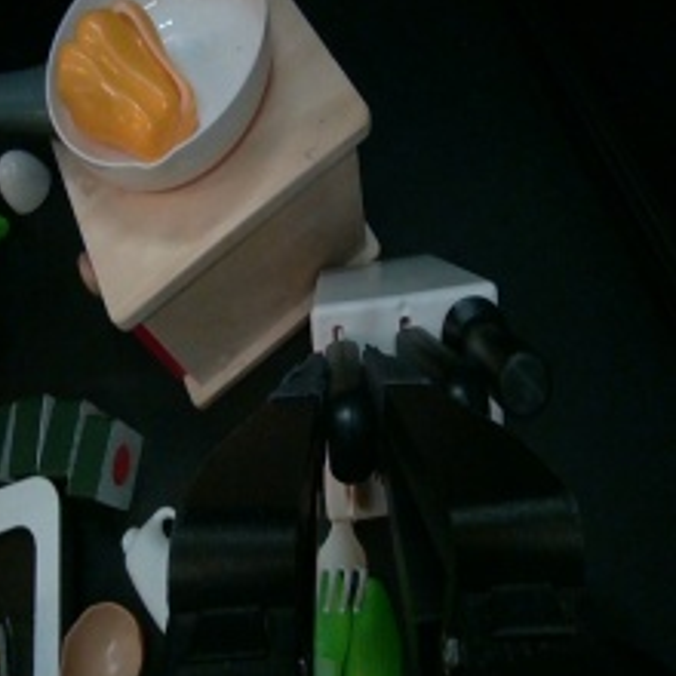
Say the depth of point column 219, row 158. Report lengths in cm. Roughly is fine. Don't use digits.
twenty-two centimetres
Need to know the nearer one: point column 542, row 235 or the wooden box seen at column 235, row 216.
the wooden box seen at column 235, row 216
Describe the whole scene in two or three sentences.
A black two-fingered gripper hovers over a dark surface scattered with what look like toy kitchen items. A white bowl holding a shiny orange object sits on a pale wooden box, next to a white block with black handles sticking out of it. Around them are green and white blocks, a pale fork, a bright green object, a brown spoon-like piece and part of a white-rimmed item.
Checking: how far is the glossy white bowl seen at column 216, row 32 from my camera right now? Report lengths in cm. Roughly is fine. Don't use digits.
twenty-three centimetres
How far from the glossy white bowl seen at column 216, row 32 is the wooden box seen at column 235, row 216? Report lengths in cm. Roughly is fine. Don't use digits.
eight centimetres
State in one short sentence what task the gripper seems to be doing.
The gripper seems to be reaching for a black handle sticking out of a white block, perhaps to pull it out.
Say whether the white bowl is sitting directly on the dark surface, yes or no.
No, it's on the wooden box.
